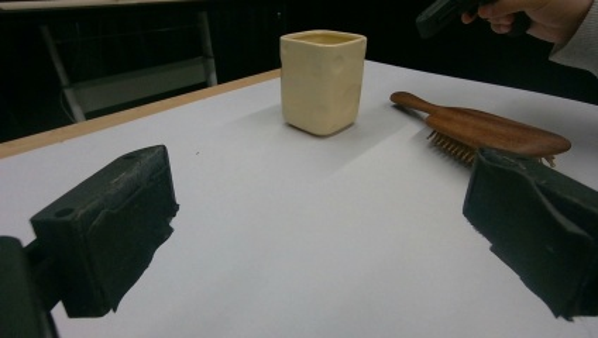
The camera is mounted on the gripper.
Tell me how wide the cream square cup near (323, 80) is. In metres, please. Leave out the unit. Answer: 0.098
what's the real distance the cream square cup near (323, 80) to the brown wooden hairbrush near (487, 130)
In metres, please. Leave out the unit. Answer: 0.177
